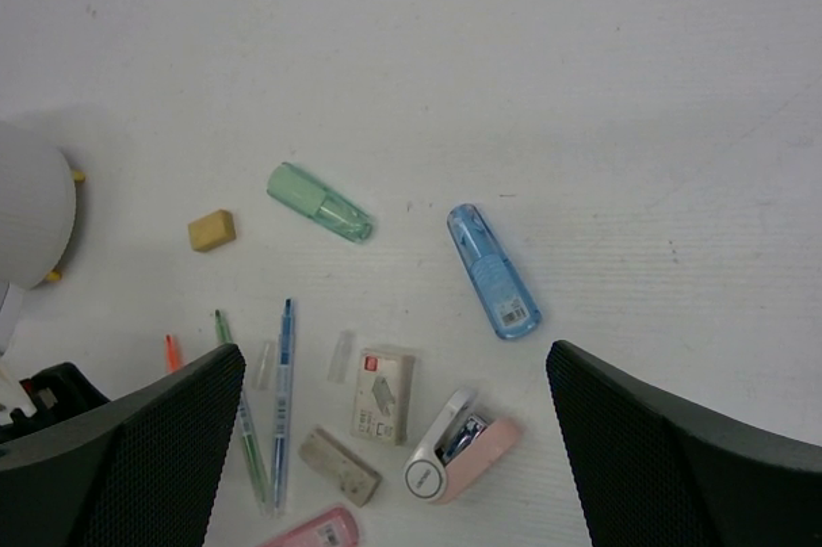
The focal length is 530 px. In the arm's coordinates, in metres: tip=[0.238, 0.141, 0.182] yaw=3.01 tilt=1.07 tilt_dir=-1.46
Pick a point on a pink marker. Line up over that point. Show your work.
Pink marker: at (304, 543)
Spot straight below the gripper: (519, 351)
Offset right in the image: about -0.135 m
Offset up in the image: about -0.119 m
Image right, in the arm's axes = (cos(yaw), sin(yaw)) = (cos(3.01), sin(3.01)) = (-0.991, 0.131)
Image up, in the arm's axes = (-sin(yaw), cos(yaw)) = (-0.131, -0.991)
Move = offset right * image right + offset up * image up = -0.135 * (-0.991, 0.131) + (-0.119) * (-0.131, -0.991) = (0.149, 0.100) m
Target = tip + move = (0.238, 0.141) + (0.149, 0.100) = (0.387, 0.241) m
Length of the move = sqrt(0.149^2 + 0.100^2) = 0.179 m
Lined up already (within 0.02 m)? 0.179 >= 0.02, so no
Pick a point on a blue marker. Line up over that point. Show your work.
Blue marker: at (493, 271)
Spot straight below the gripper: (519, 351)
Offset right in the image: about -0.010 m
Offset up in the image: about 0.045 m
Image right, in the arm's axes = (cos(yaw), sin(yaw)) = (cos(3.01), sin(3.01)) = (-0.991, 0.131)
Image up, in the arm's axes = (-sin(yaw), cos(yaw)) = (-0.131, -0.991)
Move = offset right * image right + offset up * image up = -0.010 * (-0.991, 0.131) + 0.045 * (-0.131, -0.991) = (0.004, -0.046) m
Target = tip + move = (0.238, 0.141) + (0.004, -0.046) = (0.242, 0.095) m
Length of the move = sqrt(0.004^2 + (-0.046)^2) = 0.046 m
Lined up already (within 0.02 m)? 0.046 >= 0.02, so no
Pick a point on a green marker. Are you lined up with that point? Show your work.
Green marker: at (318, 203)
Spot straight below the gripper: (519, 351)
Offset right in the image: about -0.126 m
Offset up in the image: about 0.098 m
Image right, in the arm's axes = (cos(yaw), sin(yaw)) = (cos(3.01), sin(3.01)) = (-0.991, 0.131)
Image up, in the arm's axes = (-sin(yaw), cos(yaw)) = (-0.131, -0.991)
Move = offset right * image right + offset up * image up = -0.126 * (-0.991, 0.131) + 0.098 * (-0.131, -0.991) = (0.112, -0.114) m
Target = tip + move = (0.238, 0.141) + (0.112, -0.114) = (0.350, 0.027) m
Length of the move = sqrt(0.112^2 + (-0.114)^2) = 0.160 m
Lined up (within 0.02 m)? 0.160 >= 0.02, so no
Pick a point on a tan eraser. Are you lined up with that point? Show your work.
Tan eraser: at (210, 230)
Spot straight below the gripper: (519, 351)
Offset right in the image: about -0.217 m
Offset up in the image: about 0.088 m
Image right, in the arm's axes = (cos(yaw), sin(yaw)) = (cos(3.01), sin(3.01)) = (-0.991, 0.131)
Image up, in the arm's axes = (-sin(yaw), cos(yaw)) = (-0.131, -0.991)
Move = offset right * image right + offset up * image up = -0.217 * (-0.991, 0.131) + 0.088 * (-0.131, -0.991) = (0.204, -0.116) m
Target = tip + move = (0.238, 0.141) + (0.204, -0.116) = (0.442, 0.025) m
Length of the move = sqrt(0.204^2 + (-0.116)^2) = 0.235 m
Lined up (within 0.02 m)? 0.235 >= 0.02, so no
